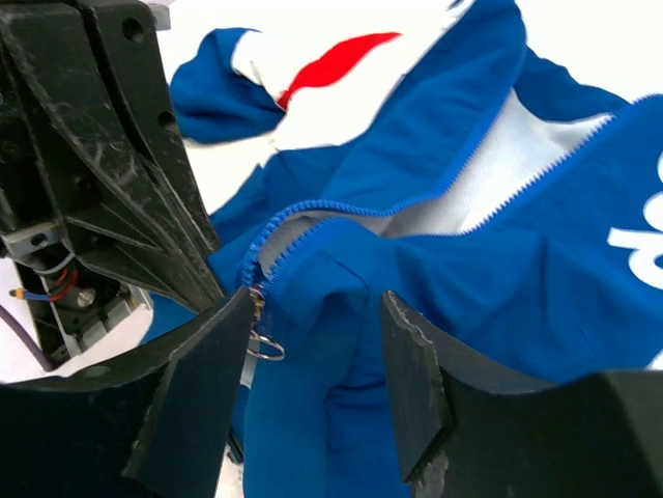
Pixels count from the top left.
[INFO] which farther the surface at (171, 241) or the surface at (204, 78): the surface at (204, 78)
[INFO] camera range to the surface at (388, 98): 342 mm
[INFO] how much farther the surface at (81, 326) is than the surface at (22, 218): 215 mm
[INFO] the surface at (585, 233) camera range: 234 mm
